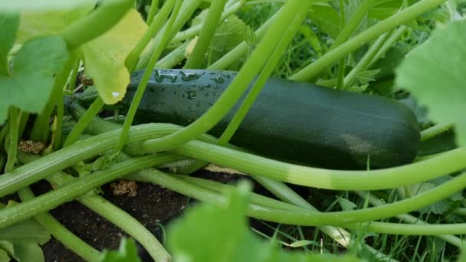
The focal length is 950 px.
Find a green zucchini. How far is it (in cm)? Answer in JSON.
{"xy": [288, 118], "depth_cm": 106.5}
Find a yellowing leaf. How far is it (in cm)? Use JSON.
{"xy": [113, 57], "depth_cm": 87.1}
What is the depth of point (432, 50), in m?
0.661
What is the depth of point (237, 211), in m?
0.538
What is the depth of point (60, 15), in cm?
86.0
